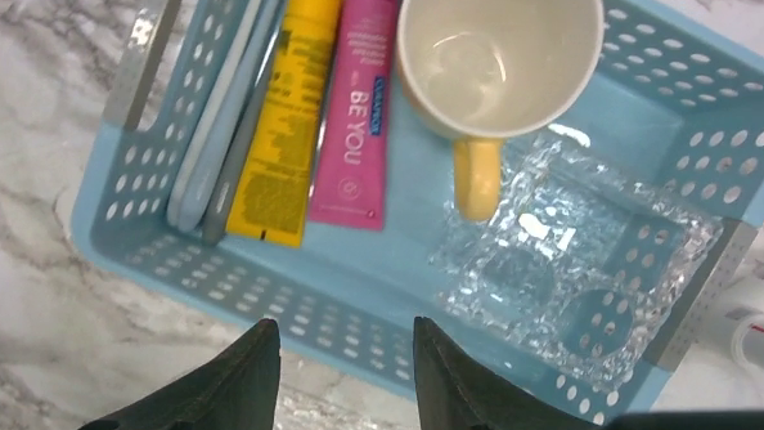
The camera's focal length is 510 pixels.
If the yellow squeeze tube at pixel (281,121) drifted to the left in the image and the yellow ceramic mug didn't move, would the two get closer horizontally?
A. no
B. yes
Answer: A
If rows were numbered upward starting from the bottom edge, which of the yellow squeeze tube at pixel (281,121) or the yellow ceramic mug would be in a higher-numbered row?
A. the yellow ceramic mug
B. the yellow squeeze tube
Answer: A
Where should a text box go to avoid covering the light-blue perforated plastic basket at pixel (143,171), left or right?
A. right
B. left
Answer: A
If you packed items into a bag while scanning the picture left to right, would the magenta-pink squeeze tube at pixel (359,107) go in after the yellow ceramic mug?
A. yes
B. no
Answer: B
